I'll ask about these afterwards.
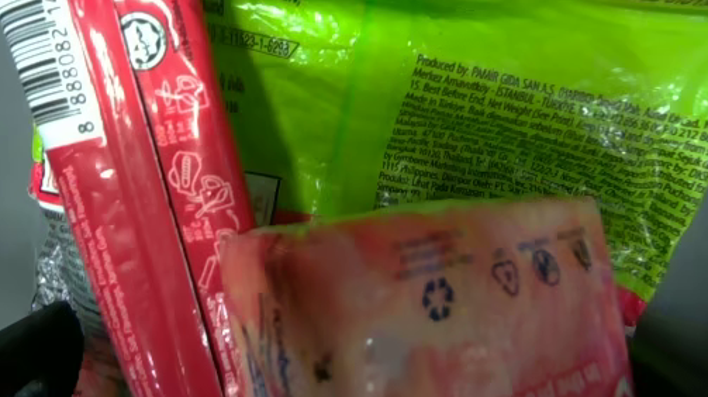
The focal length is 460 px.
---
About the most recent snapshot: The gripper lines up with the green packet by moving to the right.
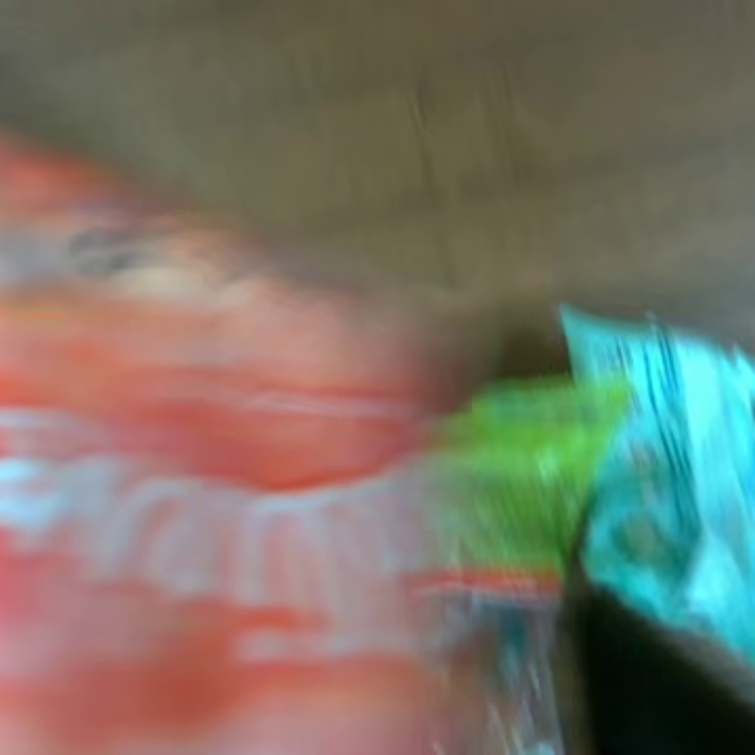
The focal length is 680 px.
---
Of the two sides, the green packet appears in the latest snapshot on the right.
